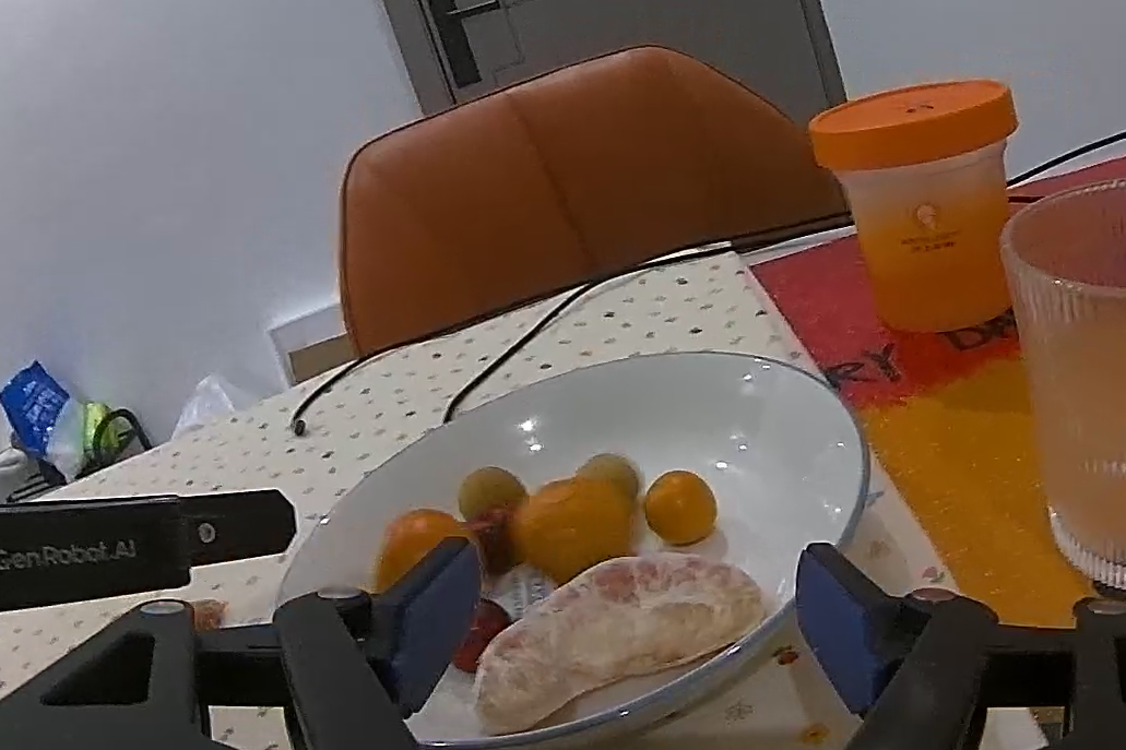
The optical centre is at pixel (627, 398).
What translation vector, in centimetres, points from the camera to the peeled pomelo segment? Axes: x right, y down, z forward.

[-0.3, 7.9, 22.3]

